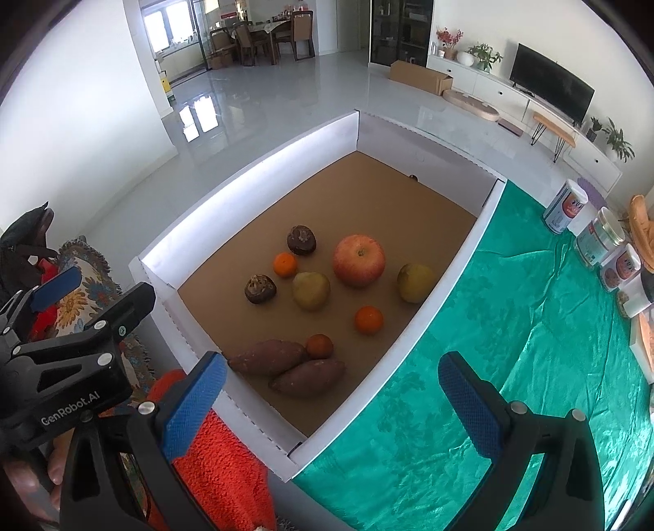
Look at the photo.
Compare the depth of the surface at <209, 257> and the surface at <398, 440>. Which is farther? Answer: the surface at <209, 257>
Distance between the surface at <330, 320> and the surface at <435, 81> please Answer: 272.8 centimeters
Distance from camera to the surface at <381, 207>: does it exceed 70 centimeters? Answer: no
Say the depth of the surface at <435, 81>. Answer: 176.7 centimeters
